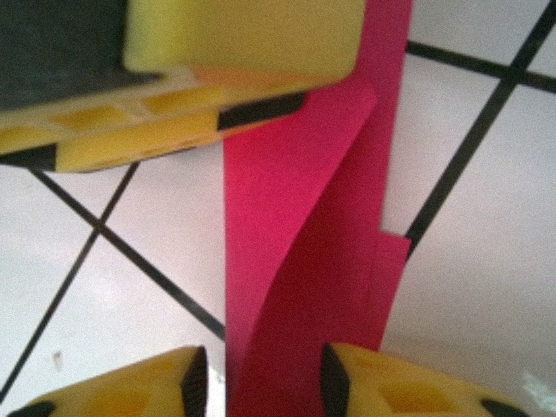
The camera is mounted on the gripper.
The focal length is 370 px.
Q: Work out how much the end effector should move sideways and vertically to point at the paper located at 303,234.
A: Right: 1.1 cm and up: 2.6 cm.
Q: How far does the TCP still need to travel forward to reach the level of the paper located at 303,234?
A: 2.1 cm.
